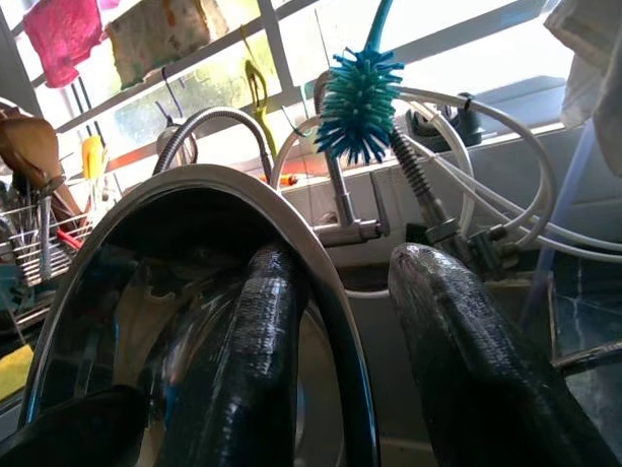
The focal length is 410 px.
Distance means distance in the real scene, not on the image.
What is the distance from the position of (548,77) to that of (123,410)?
1.577 ft

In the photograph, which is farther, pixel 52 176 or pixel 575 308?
pixel 52 176

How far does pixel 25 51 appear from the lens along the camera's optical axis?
2.668 ft

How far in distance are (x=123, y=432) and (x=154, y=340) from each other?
40mm

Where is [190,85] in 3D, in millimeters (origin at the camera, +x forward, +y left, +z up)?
(635, 195, 239)

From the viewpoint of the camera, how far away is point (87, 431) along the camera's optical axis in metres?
0.12

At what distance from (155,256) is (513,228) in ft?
0.85

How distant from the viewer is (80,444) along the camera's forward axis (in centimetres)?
11.3

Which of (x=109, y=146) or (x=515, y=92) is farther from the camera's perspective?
(x=109, y=146)

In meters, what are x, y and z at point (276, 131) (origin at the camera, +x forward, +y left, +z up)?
(0.575, 0.051, 0.148)

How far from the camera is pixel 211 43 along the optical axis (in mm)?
592

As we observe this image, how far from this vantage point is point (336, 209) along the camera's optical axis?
0.50 m

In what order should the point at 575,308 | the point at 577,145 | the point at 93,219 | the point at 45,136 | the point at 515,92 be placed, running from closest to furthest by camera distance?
the point at 575,308, the point at 577,145, the point at 515,92, the point at 45,136, the point at 93,219

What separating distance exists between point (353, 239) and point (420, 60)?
22.6cm

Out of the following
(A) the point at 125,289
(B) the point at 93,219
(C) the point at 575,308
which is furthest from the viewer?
(B) the point at 93,219

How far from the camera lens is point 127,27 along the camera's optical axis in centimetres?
65.1

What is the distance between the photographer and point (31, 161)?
0.65 metres

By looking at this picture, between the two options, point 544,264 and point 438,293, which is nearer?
point 438,293

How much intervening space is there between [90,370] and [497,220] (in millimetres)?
369

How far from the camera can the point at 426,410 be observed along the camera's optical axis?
8.0cm

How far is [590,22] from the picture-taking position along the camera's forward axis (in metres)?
0.27

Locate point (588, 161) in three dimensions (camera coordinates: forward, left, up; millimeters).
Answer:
(373, -258, 67)
